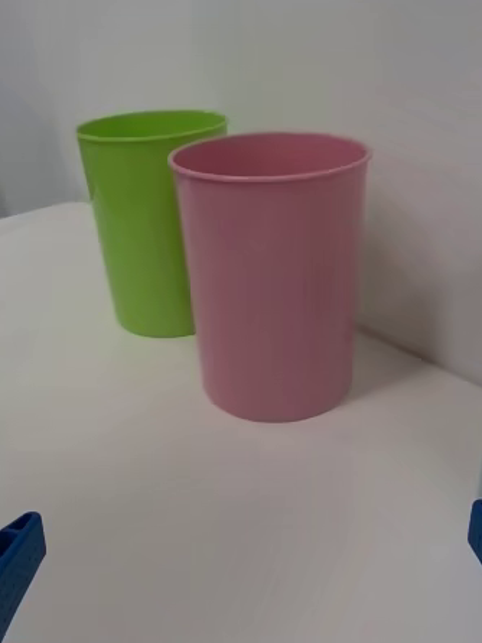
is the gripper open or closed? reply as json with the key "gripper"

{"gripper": "open"}

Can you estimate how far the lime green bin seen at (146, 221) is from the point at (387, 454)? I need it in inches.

About 13.0 inches

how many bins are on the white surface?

there are two bins.

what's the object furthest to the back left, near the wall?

a lime green bin

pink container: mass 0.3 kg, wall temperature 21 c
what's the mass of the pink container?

0.3 kg

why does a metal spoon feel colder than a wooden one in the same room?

metal conducts heat away from your hand faster than wood does.

